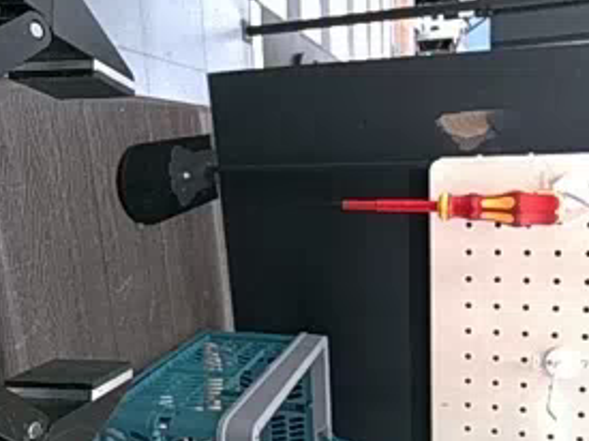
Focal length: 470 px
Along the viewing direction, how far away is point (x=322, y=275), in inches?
22.6
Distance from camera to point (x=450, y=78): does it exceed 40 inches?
no
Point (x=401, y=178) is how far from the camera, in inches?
20.6
